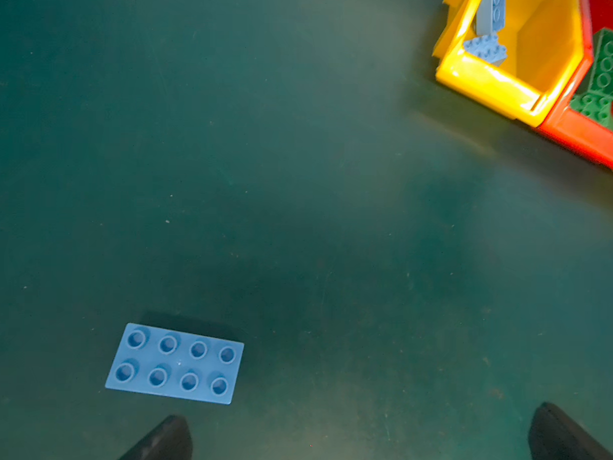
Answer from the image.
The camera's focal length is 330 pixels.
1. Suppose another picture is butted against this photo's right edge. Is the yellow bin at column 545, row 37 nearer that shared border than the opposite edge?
yes
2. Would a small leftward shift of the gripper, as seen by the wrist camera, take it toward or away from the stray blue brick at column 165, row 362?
toward
